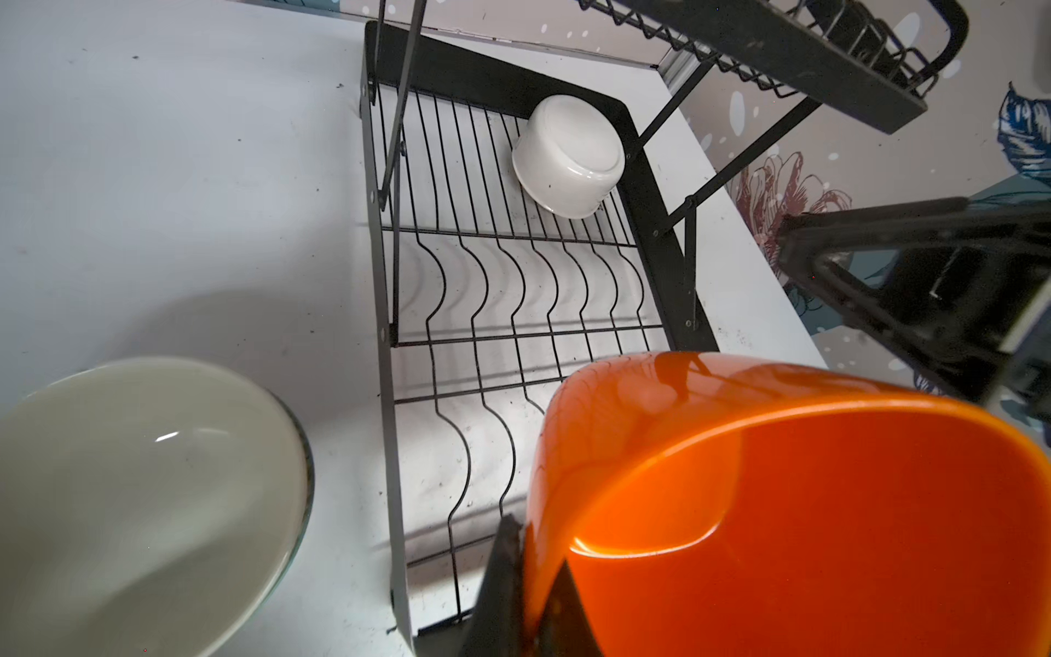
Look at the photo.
Input: Destination is the white bowl at (568, 156). Moving the patterned bowl at (143, 494) there: closer to the camera or farther from the camera?
Output: farther
Input: Seen from the camera, does the rack at (660, 228) appear closer or farther than the patterned bowl at (143, 494)?
Output: farther
Input: Using the white bowl at (568, 156) as the anchor, say whether the patterned bowl at (143, 494) is right or left of it in the image.
Output: left
Input: On the screen, to get to the rack at (660, 228), which vertical direction does the patterned bowl at (143, 494) need to take?
Output: up
Input: Toward the rack at (660, 228): must the patterned bowl at (143, 494) shift left or right in the frame?
Output: right
Input: Would the gripper, opening to 4.9 centimeters, be too small for the white bowl at (568, 156)? (yes/no)
Output: Yes
